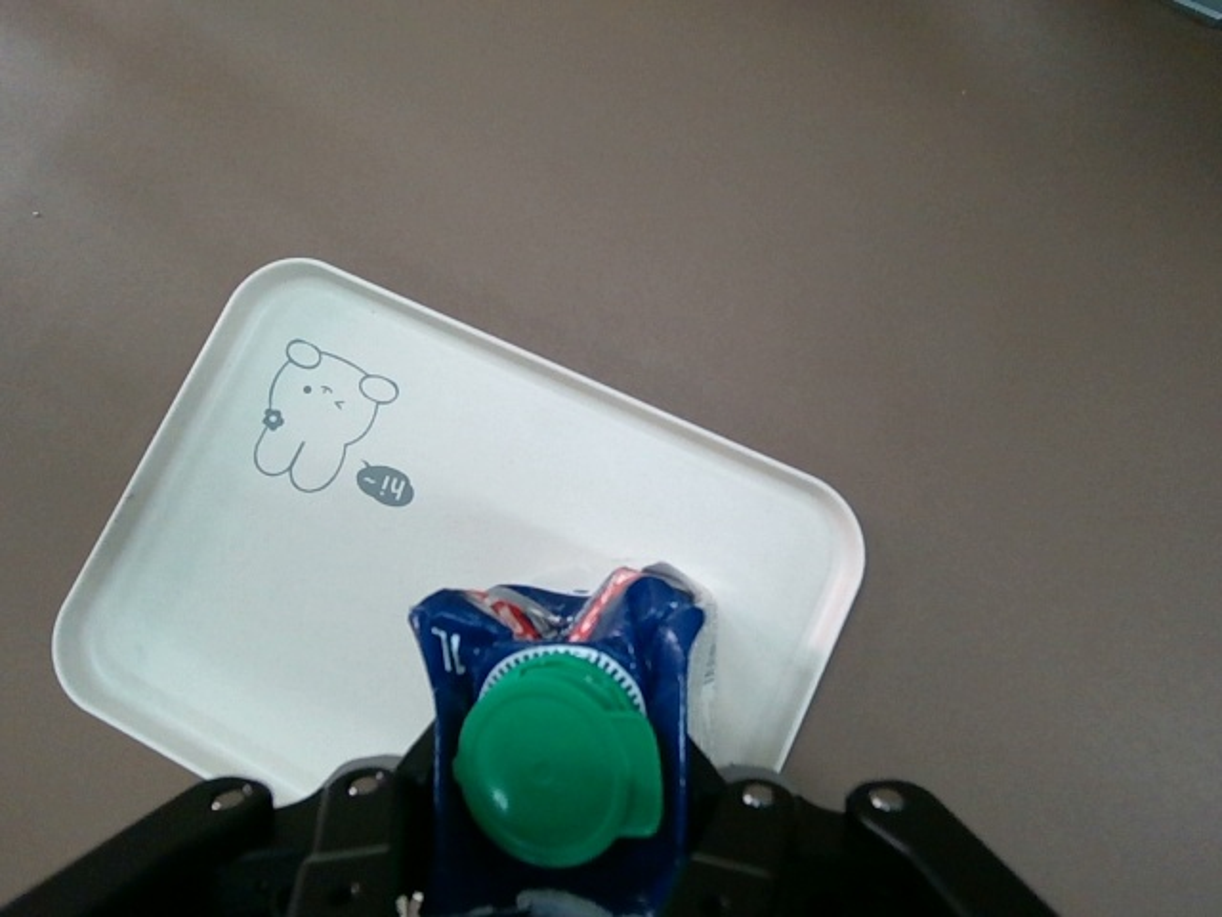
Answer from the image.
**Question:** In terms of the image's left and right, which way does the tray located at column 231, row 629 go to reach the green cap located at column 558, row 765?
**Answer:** right

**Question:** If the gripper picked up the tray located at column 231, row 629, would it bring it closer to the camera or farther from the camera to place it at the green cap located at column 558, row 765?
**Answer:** closer

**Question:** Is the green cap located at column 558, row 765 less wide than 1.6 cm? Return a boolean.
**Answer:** false

